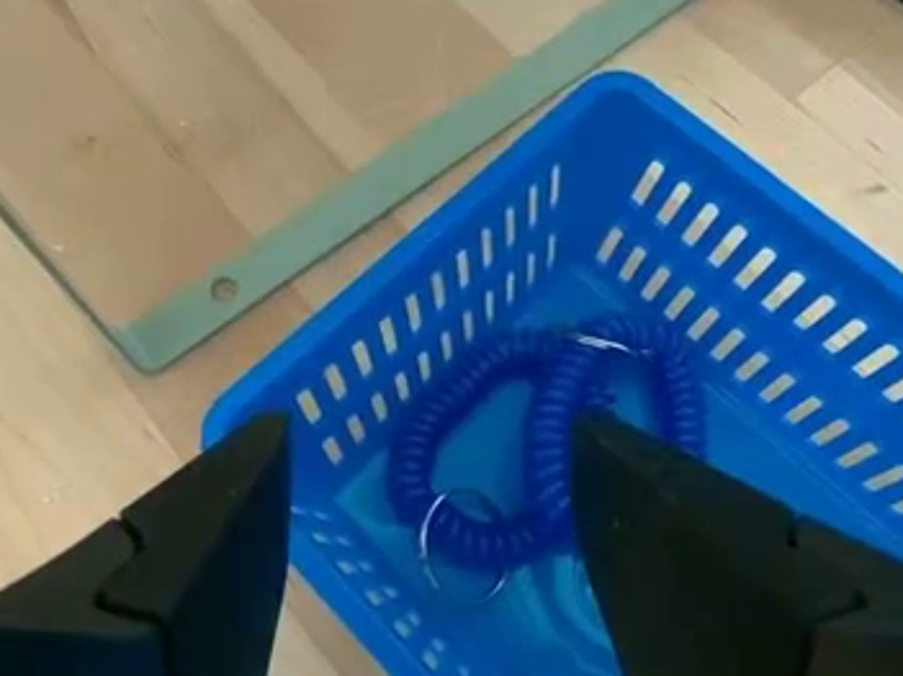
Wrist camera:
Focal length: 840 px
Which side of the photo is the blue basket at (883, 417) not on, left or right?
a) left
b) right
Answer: a
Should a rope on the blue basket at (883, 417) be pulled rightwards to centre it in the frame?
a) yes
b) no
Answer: b
